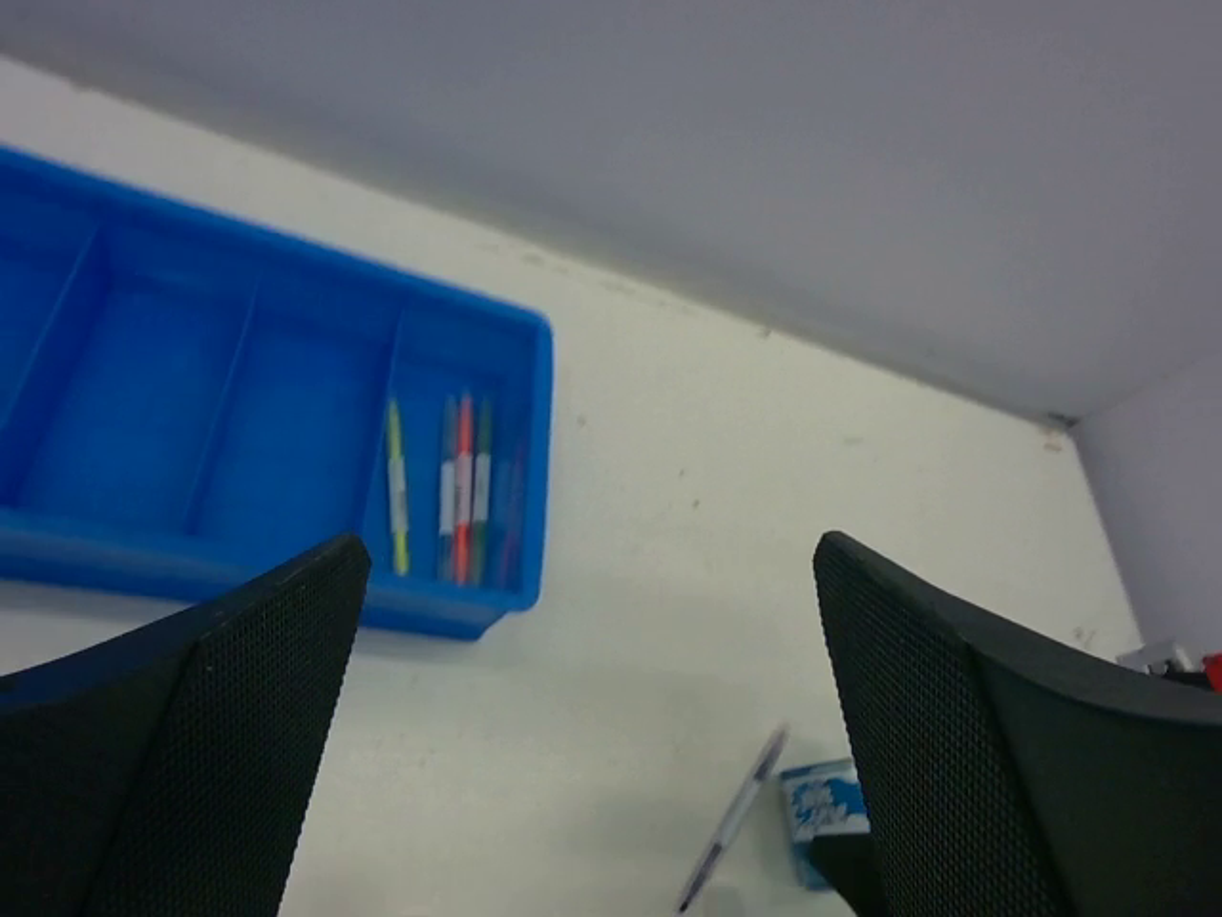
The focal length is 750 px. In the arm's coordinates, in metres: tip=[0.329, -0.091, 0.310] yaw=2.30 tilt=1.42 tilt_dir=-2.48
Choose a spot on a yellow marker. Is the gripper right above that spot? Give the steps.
Yellow marker: pixel (396, 472)
Going straight down, the gripper lands at: (348, 795)
Offset right in the picture ~ -0.007 m (measured parallel to the ground, though from here the point appears right of the landing spot)
Offset up in the picture ~ 0.182 m
Picture right, in the arm's axes = (cos(yaw), sin(yaw)) = (cos(2.30), sin(2.30)) = (-0.666, 0.746)
Picture up, in the arm's axes = (-sin(yaw), cos(yaw)) = (-0.746, -0.666)
Move = offset right * picture right + offset up * picture up = -0.007 * (-0.666, 0.746) + 0.182 * (-0.746, -0.666) = (-0.131, -0.126) m
New position = tip + move = (0.329, -0.091) + (-0.131, -0.126) = (0.198, -0.217) m
Length of the move = sqrt((-0.131)**2 + (-0.126)**2) = 0.182 m
Lined up (within 0.02 m)? 0.182 >= 0.02, so no
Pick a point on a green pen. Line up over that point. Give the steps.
Green pen: pixel (485, 405)
Going straight down, the gripper lands at: (348, 795)
Offset right in the picture ~ 0.043 m
Offset up in the picture ~ 0.247 m
Picture right, in the arm's axes = (cos(yaw), sin(yaw)) = (cos(2.30), sin(2.30)) = (-0.666, 0.746)
Picture up, in the arm's axes = (-sin(yaw), cos(yaw)) = (-0.746, -0.666)
Move = offset right * picture right + offset up * picture up = 0.043 * (-0.666, 0.746) + 0.247 * (-0.746, -0.666) = (-0.213, -0.132) m
New position = tip + move = (0.329, -0.091) + (-0.213, -0.132) = (0.116, -0.223) m
Length of the move = sqrt((-0.213)**2 + (-0.132)**2) = 0.251 m
Lined up before the move (within 0.02 m)? 0.251 >= 0.02, so no
